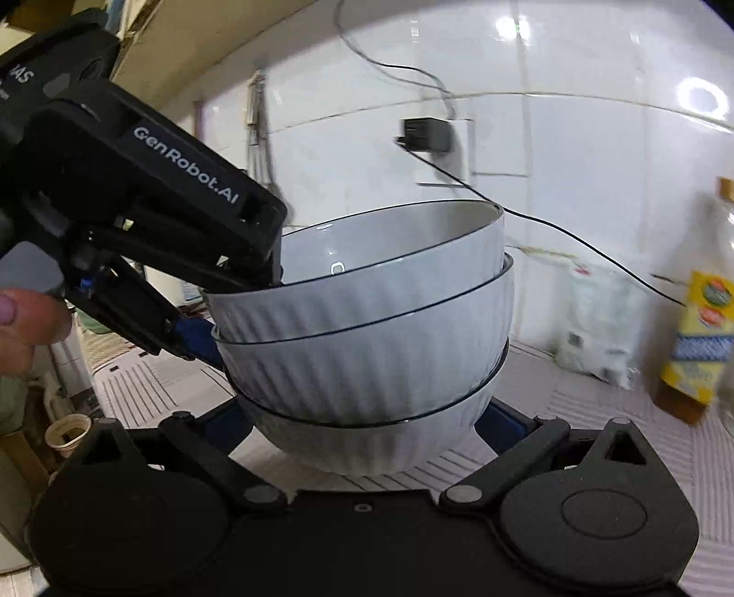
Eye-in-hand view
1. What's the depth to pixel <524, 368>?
Maybe 15 inches.
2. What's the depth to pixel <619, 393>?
Maybe 12 inches.
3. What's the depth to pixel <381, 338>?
Maybe 3 inches.
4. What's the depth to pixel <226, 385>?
Maybe 15 inches.
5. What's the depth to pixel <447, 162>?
Maybe 17 inches.
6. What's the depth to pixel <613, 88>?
Maybe 10 inches.
